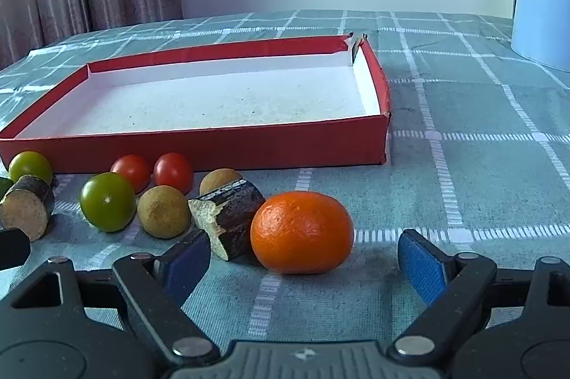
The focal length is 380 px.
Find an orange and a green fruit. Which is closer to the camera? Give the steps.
Orange: at (301, 231), depth ≈ 14.4 cm
Green fruit: at (107, 199), depth ≈ 18.9 cm
Depths: 14.4 < 18.9
Closer: orange
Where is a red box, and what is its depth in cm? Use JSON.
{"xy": [194, 101], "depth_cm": 34.7}
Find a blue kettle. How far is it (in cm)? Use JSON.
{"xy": [562, 14], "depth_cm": 37.8}
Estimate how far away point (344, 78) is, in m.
0.37
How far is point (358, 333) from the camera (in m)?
0.13
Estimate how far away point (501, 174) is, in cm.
22.5
